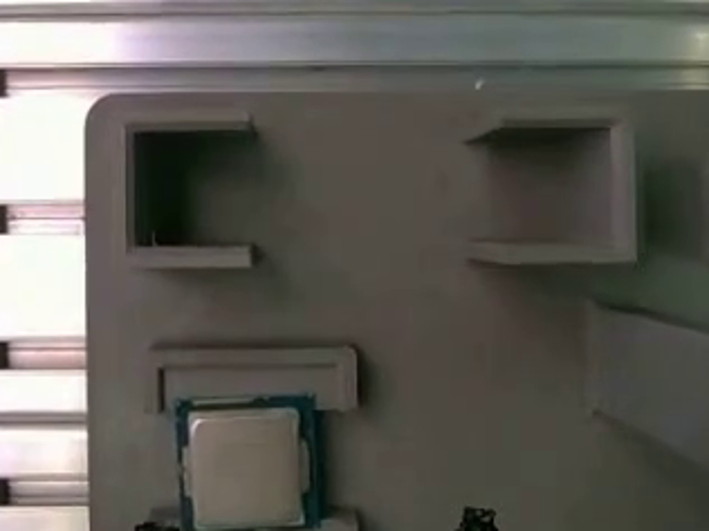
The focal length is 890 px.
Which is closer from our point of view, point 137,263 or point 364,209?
point 137,263

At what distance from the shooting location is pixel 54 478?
0.845ft

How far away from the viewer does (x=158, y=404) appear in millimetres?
239

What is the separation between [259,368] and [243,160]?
59mm

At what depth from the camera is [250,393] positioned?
0.24m

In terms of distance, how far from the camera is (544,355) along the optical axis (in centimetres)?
26.2

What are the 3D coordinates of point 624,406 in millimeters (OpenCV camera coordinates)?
(70, 37, 243)

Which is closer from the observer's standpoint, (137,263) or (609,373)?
(137,263)

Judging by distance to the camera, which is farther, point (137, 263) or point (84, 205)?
point (84, 205)

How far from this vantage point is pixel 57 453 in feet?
0.84

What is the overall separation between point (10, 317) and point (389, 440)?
4.55 inches

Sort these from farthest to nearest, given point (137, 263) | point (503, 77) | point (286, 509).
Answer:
point (503, 77), point (286, 509), point (137, 263)

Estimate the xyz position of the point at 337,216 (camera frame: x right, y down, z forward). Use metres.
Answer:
(-0.005, -0.014, 0.254)

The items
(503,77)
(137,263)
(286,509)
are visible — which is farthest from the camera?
(503,77)

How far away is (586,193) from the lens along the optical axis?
0.24m

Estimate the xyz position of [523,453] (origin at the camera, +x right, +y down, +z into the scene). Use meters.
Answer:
(0.048, 0.053, 0.263)

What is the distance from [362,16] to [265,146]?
0.05 m

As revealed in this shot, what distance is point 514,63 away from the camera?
0.866ft

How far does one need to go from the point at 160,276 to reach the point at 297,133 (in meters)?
0.06

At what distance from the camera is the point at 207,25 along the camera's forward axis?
0.25 m

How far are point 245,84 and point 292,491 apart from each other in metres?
0.12

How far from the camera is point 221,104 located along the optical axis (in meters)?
0.25
